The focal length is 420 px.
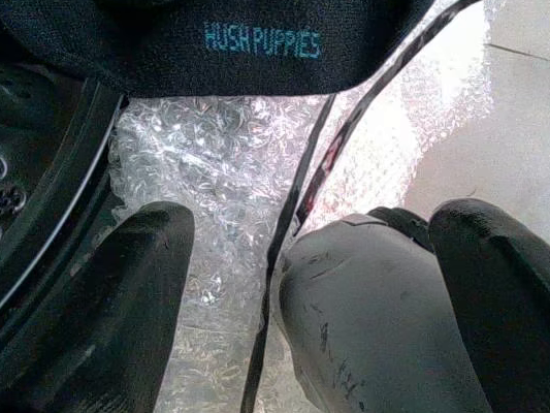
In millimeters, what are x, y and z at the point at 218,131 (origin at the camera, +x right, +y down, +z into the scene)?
(-18, -24, 133)

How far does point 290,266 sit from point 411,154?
0.537 feet

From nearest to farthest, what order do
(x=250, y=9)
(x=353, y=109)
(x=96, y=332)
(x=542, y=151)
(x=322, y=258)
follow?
(x=96, y=332), (x=250, y=9), (x=322, y=258), (x=353, y=109), (x=542, y=151)

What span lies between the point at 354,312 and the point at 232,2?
97 mm

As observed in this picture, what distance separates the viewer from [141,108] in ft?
0.408

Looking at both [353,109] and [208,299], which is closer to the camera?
[208,299]

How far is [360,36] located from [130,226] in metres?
0.087

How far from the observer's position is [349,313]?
0.441 feet

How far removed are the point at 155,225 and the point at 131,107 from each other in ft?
0.179

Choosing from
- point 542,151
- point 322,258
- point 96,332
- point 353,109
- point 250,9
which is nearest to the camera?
point 96,332

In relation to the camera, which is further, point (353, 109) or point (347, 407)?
point (353, 109)

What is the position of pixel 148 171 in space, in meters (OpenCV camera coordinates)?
(-0.038, -0.010, 0.127)

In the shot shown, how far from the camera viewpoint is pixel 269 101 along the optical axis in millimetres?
140

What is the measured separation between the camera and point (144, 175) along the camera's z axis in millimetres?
127

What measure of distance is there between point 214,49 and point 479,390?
0.344ft

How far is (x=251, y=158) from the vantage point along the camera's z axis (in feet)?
0.469

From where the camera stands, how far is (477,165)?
1.433ft

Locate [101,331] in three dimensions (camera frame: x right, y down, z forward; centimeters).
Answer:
(-2.4, 1.7, 5.9)

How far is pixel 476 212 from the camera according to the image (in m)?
0.087

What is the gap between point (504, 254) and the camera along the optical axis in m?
0.072

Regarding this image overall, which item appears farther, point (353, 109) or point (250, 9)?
point (353, 109)

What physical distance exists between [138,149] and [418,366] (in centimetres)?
9.6

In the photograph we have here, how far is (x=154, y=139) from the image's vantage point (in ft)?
0.411
